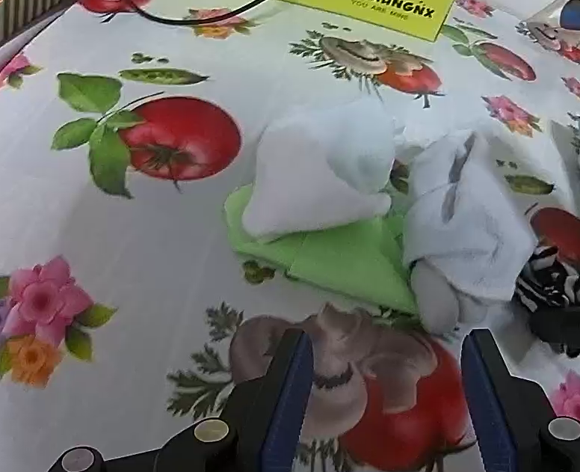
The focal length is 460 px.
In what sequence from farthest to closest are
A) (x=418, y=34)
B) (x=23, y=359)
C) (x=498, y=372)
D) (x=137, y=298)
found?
(x=418, y=34) > (x=137, y=298) > (x=23, y=359) > (x=498, y=372)

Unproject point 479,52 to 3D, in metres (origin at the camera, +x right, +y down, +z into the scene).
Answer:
(0.184, -0.186, 0.407)

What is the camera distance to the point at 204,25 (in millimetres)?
315

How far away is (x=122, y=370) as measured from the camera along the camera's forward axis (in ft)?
0.526

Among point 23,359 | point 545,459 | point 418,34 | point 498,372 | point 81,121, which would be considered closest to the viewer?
point 545,459

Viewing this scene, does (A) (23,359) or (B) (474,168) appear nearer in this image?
(A) (23,359)

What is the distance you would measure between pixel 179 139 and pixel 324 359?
0.449ft

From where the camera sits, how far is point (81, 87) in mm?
248

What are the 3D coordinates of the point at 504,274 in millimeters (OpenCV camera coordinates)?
(90, 17, 178)

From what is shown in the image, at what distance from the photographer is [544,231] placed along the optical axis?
254mm

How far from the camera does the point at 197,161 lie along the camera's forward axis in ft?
0.759

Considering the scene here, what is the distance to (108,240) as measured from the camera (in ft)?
0.632

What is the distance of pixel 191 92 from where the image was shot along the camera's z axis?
0.866ft

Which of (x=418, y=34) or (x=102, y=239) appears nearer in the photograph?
(x=102, y=239)

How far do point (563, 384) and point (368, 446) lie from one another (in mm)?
107

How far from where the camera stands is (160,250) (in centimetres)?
19.5

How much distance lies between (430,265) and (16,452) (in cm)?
18.0

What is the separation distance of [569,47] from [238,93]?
50.0 cm

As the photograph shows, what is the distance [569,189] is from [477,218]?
0.167m

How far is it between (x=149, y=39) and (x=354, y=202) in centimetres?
21.0

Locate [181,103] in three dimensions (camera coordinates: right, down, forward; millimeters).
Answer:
(-65, -75, 256)

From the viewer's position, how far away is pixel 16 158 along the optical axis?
0.681 ft

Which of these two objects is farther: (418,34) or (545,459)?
(418,34)
